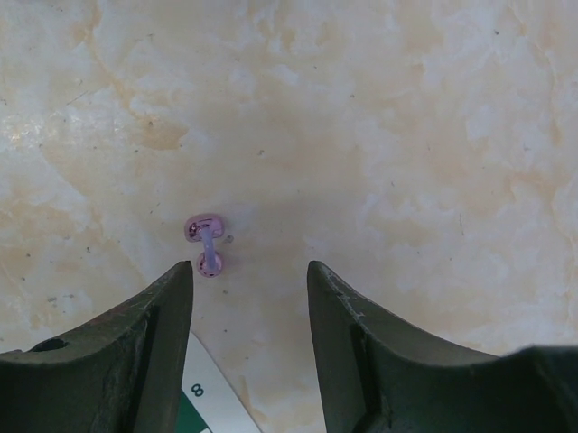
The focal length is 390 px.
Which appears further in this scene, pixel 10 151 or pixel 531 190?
pixel 531 190

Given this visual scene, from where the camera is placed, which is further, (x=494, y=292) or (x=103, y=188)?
(x=494, y=292)

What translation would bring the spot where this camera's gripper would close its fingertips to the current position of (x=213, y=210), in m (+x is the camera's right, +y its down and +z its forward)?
(-0.021, -0.024, 0.034)

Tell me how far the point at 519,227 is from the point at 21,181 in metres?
0.259

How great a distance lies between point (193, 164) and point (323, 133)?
65 millimetres

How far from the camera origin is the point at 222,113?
0.180 metres

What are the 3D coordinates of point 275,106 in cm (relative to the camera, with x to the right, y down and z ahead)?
(-0.7, -5.2, 18.7)

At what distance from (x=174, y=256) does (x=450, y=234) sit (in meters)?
0.147

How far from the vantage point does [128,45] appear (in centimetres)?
16.6

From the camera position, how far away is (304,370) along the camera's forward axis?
20.3 cm

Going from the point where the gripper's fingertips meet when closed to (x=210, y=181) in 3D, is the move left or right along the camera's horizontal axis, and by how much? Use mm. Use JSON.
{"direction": "left", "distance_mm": 22}

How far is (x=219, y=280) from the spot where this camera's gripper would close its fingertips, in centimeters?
4.3

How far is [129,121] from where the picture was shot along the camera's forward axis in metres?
0.169

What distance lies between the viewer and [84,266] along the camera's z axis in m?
0.169

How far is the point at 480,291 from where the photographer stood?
22.9cm

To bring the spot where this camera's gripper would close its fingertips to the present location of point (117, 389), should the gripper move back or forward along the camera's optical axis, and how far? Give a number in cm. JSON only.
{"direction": "back", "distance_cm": 8.3}

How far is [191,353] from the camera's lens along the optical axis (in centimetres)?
18.5

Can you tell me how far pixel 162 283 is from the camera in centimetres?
11.6

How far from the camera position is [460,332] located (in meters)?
0.227

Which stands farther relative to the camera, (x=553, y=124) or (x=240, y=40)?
(x=553, y=124)

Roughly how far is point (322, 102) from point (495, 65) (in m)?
0.102

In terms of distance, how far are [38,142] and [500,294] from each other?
9.96 inches

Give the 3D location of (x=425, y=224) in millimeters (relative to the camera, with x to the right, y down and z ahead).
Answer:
(73, 4, 215)

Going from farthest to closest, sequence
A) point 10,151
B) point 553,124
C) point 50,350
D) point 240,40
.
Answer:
point 553,124
point 240,40
point 10,151
point 50,350

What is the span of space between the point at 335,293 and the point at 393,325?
0.022m

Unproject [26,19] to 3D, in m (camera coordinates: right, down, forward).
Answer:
(-0.110, -0.083, 0.154)

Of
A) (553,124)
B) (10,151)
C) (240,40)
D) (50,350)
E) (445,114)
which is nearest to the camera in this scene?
(50,350)
